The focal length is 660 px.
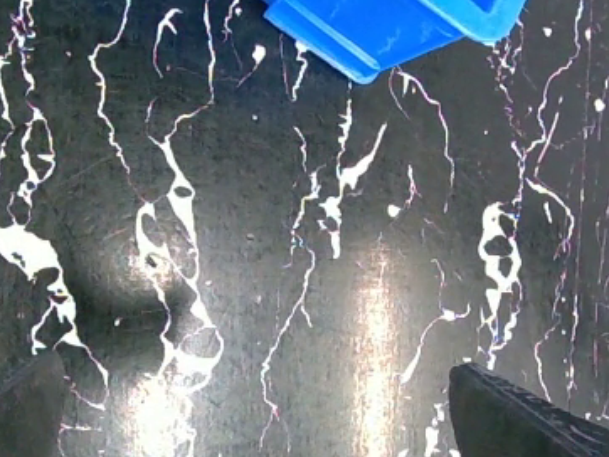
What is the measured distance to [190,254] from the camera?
262 millimetres

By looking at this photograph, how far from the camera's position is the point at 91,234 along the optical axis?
9.70 inches

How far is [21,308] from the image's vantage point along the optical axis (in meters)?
0.235

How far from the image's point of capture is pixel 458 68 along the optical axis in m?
0.318

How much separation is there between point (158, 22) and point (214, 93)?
34 mm

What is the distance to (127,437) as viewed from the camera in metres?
0.250

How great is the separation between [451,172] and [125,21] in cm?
16.0

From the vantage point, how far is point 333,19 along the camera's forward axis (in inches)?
10.20

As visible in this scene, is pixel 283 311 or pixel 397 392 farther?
pixel 397 392

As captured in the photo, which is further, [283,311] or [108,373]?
[283,311]

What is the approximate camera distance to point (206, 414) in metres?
0.263

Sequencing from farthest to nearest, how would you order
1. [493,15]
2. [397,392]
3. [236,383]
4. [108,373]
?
[397,392], [236,383], [108,373], [493,15]

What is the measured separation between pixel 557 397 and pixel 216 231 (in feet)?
0.669

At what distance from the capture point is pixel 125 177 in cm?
25.2

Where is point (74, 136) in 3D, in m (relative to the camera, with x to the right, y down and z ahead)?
(-0.086, -0.034, 0.245)

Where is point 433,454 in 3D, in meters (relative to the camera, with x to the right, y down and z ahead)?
(0.062, 0.109, 0.309)

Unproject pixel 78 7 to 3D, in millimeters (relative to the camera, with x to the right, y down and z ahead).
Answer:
(-84, -82, 247)

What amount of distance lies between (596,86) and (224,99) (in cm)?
20.3

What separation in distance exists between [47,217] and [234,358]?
0.093 m

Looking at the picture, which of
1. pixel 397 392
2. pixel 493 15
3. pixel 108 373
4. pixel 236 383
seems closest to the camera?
pixel 493 15

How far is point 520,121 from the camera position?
333mm

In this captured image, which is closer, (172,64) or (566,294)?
(172,64)

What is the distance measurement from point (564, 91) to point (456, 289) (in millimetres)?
118
